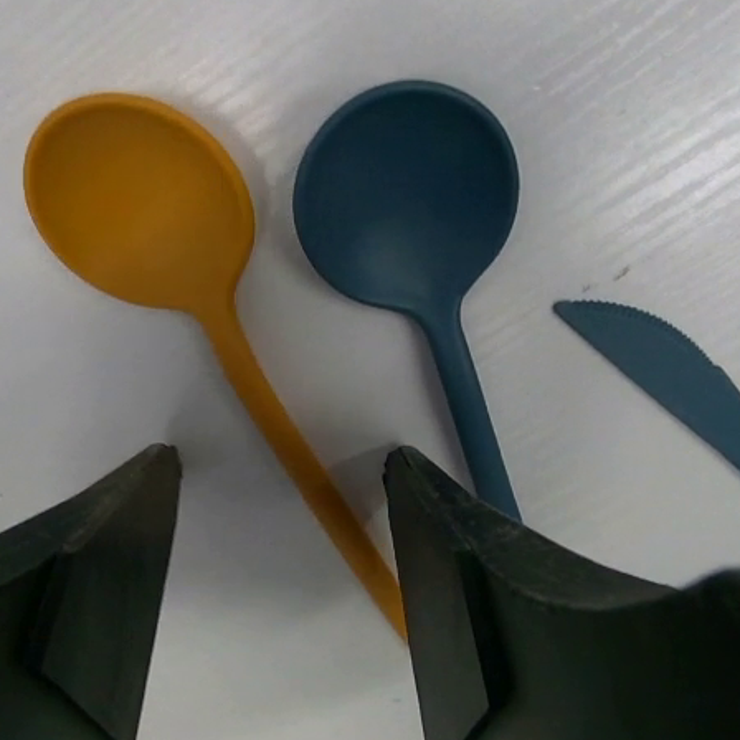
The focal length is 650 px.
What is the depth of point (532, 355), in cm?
13.9
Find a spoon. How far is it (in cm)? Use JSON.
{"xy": [407, 184], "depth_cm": 12.1}
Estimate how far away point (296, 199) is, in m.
0.12
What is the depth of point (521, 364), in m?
0.14
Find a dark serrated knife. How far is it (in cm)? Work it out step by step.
Position in the image: (653, 354)
Edge pixels: (692, 429), (732, 383)
Apparent span = √((732 − 692)² + (429 − 383)²) = 61 px
Real span ≈ 1.3 cm
Depth = focal length × real span ÷ apparent span = 650 × 1.3 ÷ 61 = 13.9 cm
